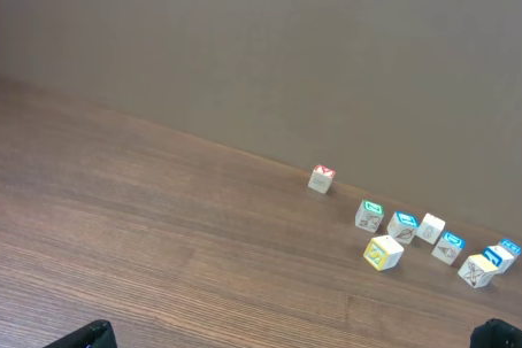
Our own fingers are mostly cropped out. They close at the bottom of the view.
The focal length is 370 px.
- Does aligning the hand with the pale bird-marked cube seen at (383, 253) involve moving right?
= yes
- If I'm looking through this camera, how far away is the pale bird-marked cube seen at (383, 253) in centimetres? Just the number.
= 43.6
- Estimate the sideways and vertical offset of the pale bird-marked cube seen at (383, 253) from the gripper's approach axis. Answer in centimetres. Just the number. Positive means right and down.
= 9.5, 16.7
